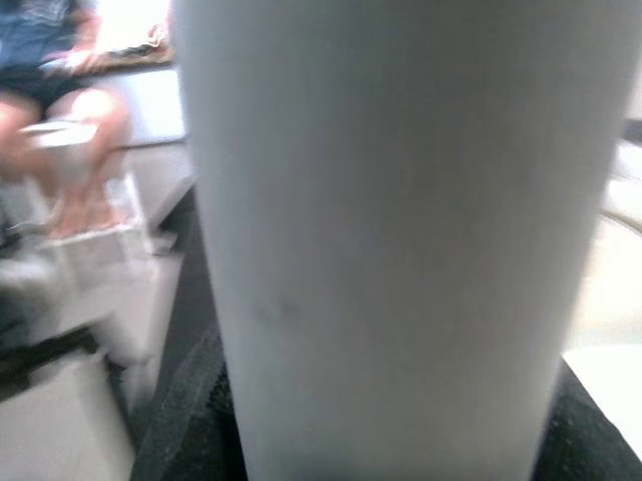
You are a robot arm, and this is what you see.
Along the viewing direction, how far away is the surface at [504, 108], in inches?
Roughly 1.7 inches.
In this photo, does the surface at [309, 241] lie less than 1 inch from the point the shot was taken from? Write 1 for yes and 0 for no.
0
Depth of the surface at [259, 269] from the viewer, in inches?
Close to 2.2 inches.
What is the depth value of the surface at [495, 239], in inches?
Depth: 1.9 inches.
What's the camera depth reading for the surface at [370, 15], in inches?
1.6 inches.
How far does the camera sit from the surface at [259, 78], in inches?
Roughly 1.8 inches.
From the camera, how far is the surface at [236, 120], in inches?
Close to 1.9 inches.
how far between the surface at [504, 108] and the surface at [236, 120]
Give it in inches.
Approximately 1.2 inches.
